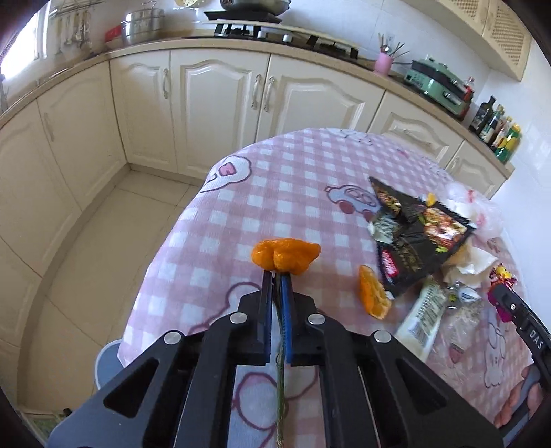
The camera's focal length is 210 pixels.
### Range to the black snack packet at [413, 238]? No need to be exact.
15 cm

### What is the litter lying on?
A checked tablecloth with printed designs

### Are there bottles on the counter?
Yes, at the right.

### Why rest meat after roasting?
Resting lets the juices settle so less is lost when the meat is sliced.

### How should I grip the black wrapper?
Pinch a raised fold gently and lift slowly so it doesn't slip or tear.

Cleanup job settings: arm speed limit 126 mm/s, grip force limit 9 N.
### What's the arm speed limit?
The arm speed limit is 126 mm/s.

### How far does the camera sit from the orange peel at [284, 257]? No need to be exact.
11 cm

